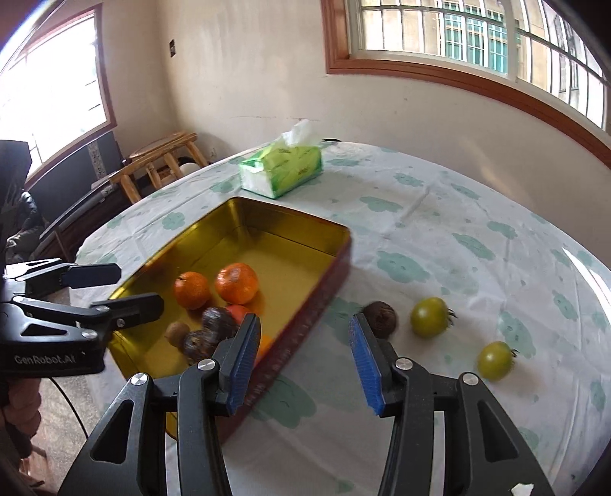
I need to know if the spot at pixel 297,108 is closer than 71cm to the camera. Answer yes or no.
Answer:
no
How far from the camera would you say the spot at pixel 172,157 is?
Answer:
76.1cm
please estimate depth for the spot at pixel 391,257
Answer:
26.5cm
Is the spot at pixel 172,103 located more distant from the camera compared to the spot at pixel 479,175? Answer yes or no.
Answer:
yes
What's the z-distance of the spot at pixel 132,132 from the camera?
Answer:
179.9cm
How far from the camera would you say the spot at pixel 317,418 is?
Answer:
15.0cm
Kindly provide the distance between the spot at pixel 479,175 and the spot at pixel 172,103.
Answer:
284.0cm
